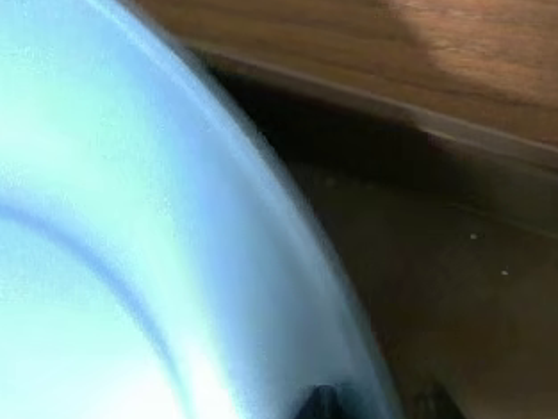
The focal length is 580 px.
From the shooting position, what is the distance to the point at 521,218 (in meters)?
0.104

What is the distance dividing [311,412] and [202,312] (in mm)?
28

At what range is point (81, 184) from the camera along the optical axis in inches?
4.28

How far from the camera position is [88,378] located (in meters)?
0.111

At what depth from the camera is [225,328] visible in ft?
0.334

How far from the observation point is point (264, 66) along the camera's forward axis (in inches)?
4.38

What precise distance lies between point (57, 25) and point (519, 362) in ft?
0.333

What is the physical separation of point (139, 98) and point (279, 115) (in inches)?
0.99

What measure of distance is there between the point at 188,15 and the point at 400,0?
43 mm

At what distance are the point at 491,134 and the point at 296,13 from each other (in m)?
0.046

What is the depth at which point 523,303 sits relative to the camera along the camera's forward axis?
0.105 metres

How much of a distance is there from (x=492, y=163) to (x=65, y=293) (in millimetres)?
82

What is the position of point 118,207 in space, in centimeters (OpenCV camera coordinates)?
(-2.8, 0.0, 10.7)

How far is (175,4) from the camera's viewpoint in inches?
4.82

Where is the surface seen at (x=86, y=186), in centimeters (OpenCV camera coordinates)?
(-3.3, -0.4, 10.9)

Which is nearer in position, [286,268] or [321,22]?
[286,268]

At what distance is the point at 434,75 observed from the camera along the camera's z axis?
11.2 centimetres

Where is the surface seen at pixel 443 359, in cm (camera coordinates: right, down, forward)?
(3.2, 2.9, 10.7)

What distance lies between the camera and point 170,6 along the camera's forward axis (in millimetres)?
123
